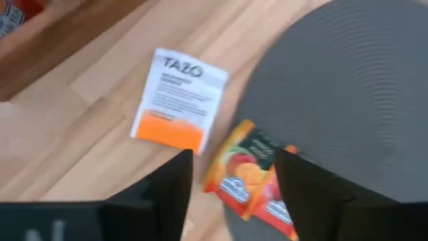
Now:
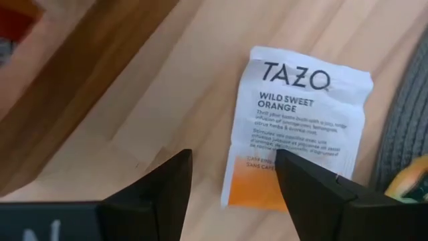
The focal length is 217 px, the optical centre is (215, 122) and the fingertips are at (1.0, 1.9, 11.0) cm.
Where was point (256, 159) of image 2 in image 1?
[156, 112]
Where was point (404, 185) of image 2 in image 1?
[237, 139]
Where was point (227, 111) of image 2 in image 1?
[142, 80]
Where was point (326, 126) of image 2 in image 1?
[198, 97]
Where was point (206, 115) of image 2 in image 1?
[130, 81]
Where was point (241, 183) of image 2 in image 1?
[145, 125]
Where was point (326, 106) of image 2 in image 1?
[199, 86]
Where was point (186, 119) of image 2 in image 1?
[117, 82]
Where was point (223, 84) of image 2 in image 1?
[144, 64]
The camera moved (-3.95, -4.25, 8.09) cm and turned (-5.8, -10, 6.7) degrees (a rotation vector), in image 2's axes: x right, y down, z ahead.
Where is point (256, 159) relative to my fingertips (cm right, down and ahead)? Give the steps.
In image 1: (156, 112)
Lens distortion: small
Without the rotation = (156, 112) rotated by (5.8, 10, -6.7) degrees = (193, 95)
Disparity in y = 95 - 159 = -64 px
Pixels from centre = 95 - 122 = -27 px
Depth = (focal length * move down - pixels from centre * move ahead) / disparity = (217 * (-4.25) - (-27) * 8.09) / (-64) = (-922.25 - (-218.43)) / (-64) = -703.82 / (-64) = 11.0 cm
Right of the camera = (x - centre x) * depth / focal length = (256 - 215) * 11.0 / 217 = 2.1 cm
Down from the camera = (y - centre y) * depth / focal length = (159 - 122) * 11.0 / 217 = 1.9 cm
From the fingertips = (right, down, depth) - fingertips = (2.1, 1.9, 11.0) - (1.0, 1.9, 11.0) = (1.1, 0.0, 0.0) cm
If I closed now, would that point be between the fingertips? yes
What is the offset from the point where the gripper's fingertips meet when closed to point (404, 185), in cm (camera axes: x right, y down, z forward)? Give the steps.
In image 1: (237, 139)
Lens distortion: small
Without the rotation = (237, 139) rotated by (5.8, 10, -6.7) degrees = (277, 112)
Disparity in x = 277 - 404 = -127 px
Pixels from centre = 277 - 215 = 62 px
Depth = (focal length * move right - pixels from centre * move ahead) / disparity = (217 * (-3.95) - 62 * 8.09) / (-127) = (-857.15 - 501.58) / (-127) = -1358.73 / (-127) = 10.7 cm
Right of the camera = (x - centre x) * depth / focal length = (404 - 215) * 10.7 / 217 = 9.3 cm
Down from the camera = (y - centre y) * depth / focal length = (185 - 122) * 10.7 / 217 = 3.1 cm
From the fingertips = (right, down, depth) - fingertips = (9.3, 3.1, 10.7) - (1.0, 1.9, 11.0) = (8.3, 1.2, -0.3) cm
If I closed now, would that point be between the fingertips? no
